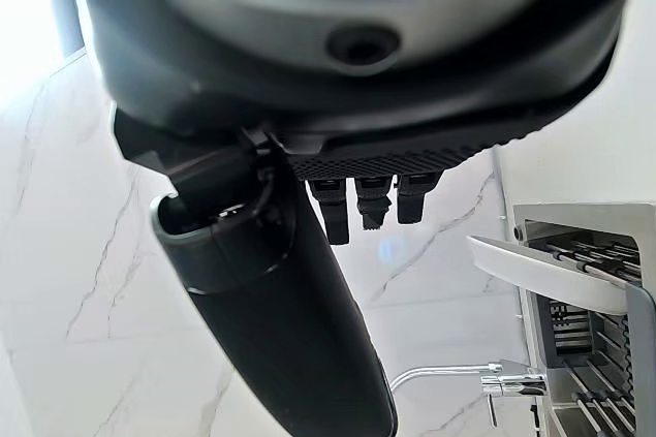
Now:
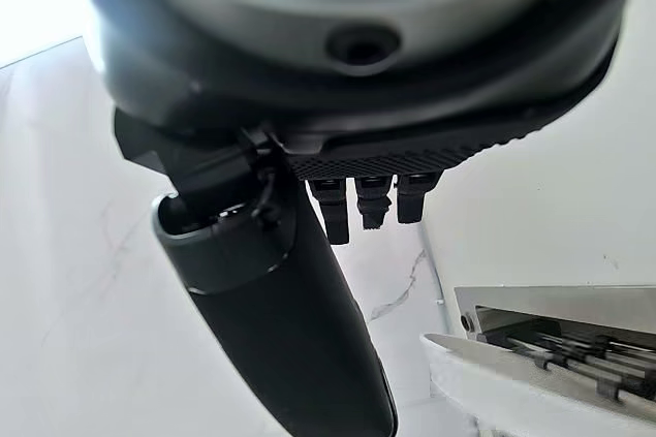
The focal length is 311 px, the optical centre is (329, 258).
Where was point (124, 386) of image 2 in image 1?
hidden
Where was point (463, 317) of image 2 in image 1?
[515, 229]
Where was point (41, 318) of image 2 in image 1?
hidden
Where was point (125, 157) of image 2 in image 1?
on the gripper
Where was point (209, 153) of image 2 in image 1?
on the gripper
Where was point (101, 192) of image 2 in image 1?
hidden
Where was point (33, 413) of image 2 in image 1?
hidden
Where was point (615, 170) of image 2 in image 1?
[616, 121]
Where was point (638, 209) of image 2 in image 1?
[624, 150]
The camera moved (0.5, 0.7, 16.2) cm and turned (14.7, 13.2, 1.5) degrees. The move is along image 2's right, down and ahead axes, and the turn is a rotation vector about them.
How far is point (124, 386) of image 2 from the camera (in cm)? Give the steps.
Match in image 1: hidden, so can't triangulate
Depth ≈ 58.3 cm
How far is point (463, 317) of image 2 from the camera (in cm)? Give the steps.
Match in image 1: (515, 229)
Lens distortion: small
Without the rotation = (515, 229) rotated by (-14.7, -13.2, -1.5) degrees = (429, 305)
Disparity in x = 429 - 463 = -34 px
Pixels from centre = 429 - 329 = 100 px
Depth = (focal length · move right - pixels from centre · move ahead) / disparity = (311 · 0.5 - 100 · 16.2) / (-34) = (155.5 - 1620) / (-34) = -1464.5 / (-34) = 43.1 cm
